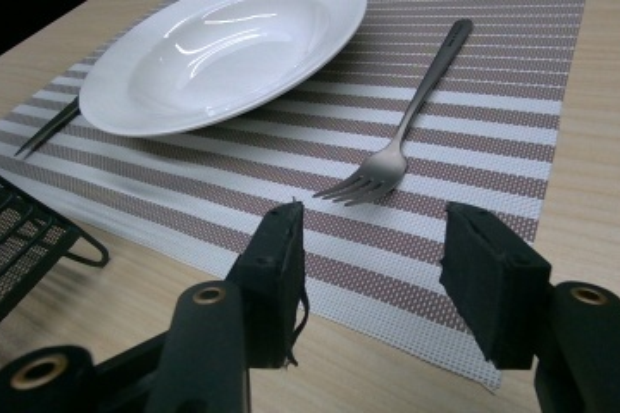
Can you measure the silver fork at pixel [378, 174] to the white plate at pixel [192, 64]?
20.8 centimetres
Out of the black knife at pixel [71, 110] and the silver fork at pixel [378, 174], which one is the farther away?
the black knife
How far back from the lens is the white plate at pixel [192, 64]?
30.5 centimetres
